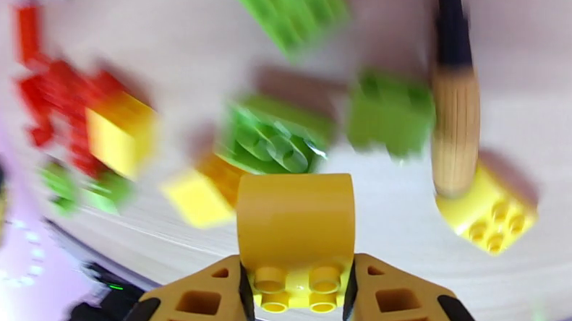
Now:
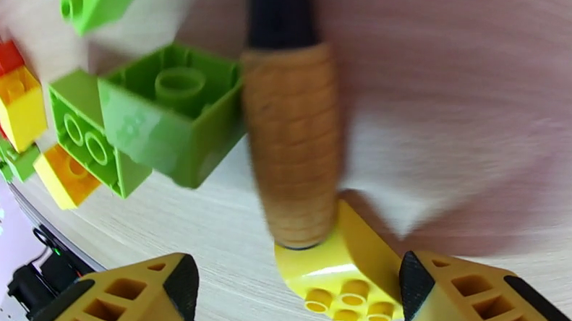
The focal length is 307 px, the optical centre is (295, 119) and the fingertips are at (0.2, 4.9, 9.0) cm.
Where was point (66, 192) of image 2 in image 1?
[224, 203]
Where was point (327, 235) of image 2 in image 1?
[471, 185]
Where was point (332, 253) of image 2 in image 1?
[480, 191]
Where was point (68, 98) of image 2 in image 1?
[265, 114]
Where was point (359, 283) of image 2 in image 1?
[499, 205]
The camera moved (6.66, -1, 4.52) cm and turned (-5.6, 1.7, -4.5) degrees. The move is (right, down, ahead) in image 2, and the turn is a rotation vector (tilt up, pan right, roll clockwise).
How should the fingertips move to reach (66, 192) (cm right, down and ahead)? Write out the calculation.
Match in image 1: (224, 203)
Lens distortion: too large to triangulate
Depth ≈ 11.0 cm
Right of the camera ≈ -11.0 cm
Down from the camera ≈ 3.5 cm
Offset = (right, down, depth) − fingertips = (-11.0, 3.5, 11.0) − (0.2, 4.9, 9.0) = (-11.2, -1.4, 2.0) cm
Between the fingers? no
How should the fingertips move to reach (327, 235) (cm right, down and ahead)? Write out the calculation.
Match in image 1: (471, 185)
Lens distortion: too large to triangulate
Depth ≈ 8.1 cm
Right of the camera = (x − centre x) × depth ÷ focal length = (327 − 295) × 8.1 ÷ 307 = 0.8 cm
Down from the camera = (y − centre y) × depth ÷ focal length = (235 − 119) × 8.1 ÷ 307 = 3.1 cm
Offset = (right, down, depth) − fingertips = (0.8, 3.1, 8.1) − (0.2, 4.9, 9.0) = (0.6, -1.8, -0.9) cm
Between the fingers? no
